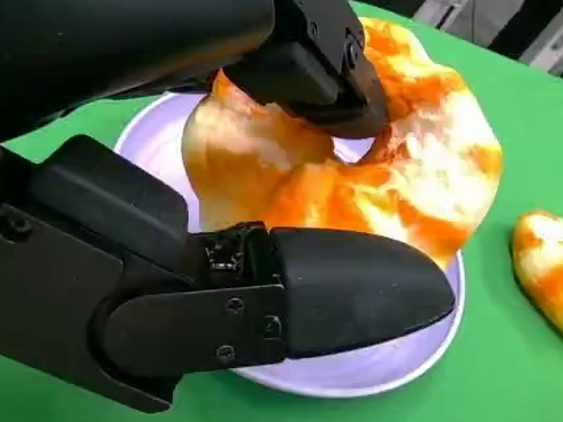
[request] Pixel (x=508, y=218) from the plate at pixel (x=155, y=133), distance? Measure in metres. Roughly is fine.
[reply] about 0.27 metres
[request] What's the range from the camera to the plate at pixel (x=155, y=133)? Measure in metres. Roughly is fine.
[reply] about 0.28 metres
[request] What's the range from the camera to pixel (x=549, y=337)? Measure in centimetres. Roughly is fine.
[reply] about 32 centimetres
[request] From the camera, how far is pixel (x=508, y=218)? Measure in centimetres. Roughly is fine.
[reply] about 39 centimetres
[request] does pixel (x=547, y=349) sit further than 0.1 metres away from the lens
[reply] yes
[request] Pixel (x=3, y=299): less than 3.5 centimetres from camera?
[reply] no
